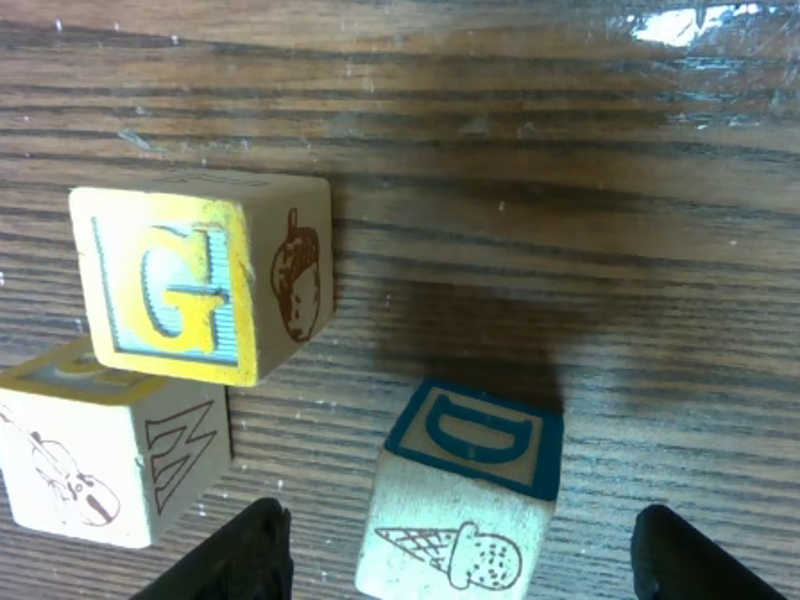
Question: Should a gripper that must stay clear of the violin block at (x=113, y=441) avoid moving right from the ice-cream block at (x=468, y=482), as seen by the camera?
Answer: no

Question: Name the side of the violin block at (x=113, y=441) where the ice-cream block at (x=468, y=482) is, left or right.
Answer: right

